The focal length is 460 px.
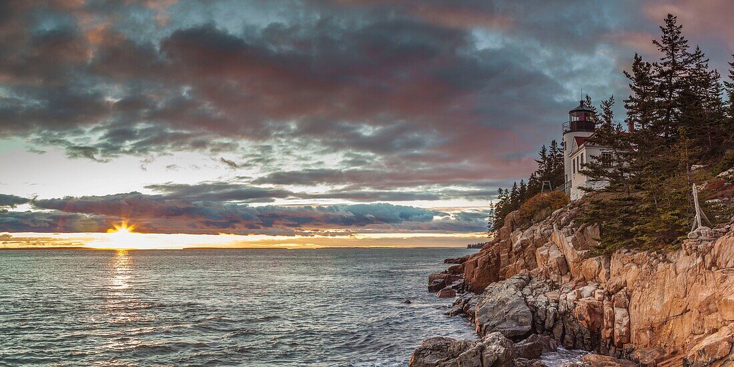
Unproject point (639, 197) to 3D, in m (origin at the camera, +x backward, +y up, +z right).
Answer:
(-29.14, -0.92, 17.43)

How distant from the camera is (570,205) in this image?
125 ft

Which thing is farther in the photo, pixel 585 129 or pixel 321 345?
pixel 585 129

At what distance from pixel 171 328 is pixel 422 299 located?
25.3m

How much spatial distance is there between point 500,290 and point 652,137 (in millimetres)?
16641

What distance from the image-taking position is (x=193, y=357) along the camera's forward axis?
26578 mm

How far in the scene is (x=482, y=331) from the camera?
27.9m

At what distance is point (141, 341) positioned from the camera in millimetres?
30766

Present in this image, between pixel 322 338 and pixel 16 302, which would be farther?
pixel 16 302

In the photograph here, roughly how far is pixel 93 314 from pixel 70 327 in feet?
23.2

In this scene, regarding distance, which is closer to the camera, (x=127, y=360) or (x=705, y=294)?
(x=705, y=294)

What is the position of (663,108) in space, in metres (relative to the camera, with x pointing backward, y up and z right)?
(-38.47, 6.34, 25.03)

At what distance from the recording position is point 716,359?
16594 millimetres

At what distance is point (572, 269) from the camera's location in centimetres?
3052

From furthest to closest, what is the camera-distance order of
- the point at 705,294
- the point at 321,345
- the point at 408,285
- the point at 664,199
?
the point at 408,285 → the point at 321,345 → the point at 664,199 → the point at 705,294

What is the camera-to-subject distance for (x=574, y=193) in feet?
152

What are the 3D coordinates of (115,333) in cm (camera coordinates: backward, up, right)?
(-3338, -1097, -1844)

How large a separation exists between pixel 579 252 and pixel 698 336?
11.3 meters

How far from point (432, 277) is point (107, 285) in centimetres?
4952

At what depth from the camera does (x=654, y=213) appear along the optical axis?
25.0 m

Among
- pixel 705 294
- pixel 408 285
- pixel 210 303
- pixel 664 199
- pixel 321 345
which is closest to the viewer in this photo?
pixel 705 294

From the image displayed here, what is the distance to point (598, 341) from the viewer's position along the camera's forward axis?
77.6 feet

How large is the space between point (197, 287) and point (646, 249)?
196 ft
